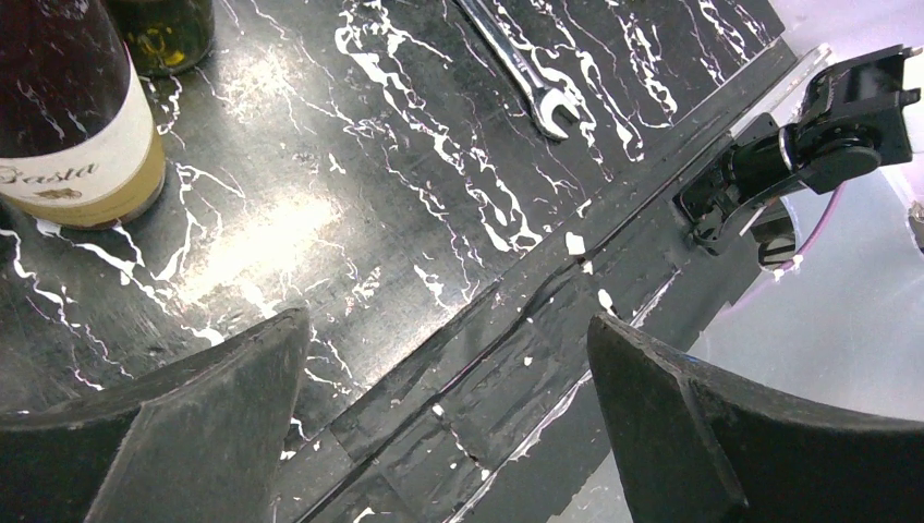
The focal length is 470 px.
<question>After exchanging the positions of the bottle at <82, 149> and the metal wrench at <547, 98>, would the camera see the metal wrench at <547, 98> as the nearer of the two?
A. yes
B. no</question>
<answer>A</answer>
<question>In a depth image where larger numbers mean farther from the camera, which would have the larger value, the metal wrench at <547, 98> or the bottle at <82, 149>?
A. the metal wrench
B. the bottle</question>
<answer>A</answer>
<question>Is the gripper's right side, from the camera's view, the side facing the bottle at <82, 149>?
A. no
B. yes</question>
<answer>A</answer>
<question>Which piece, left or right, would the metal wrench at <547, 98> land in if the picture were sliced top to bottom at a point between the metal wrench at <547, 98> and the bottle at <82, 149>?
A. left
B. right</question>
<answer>B</answer>
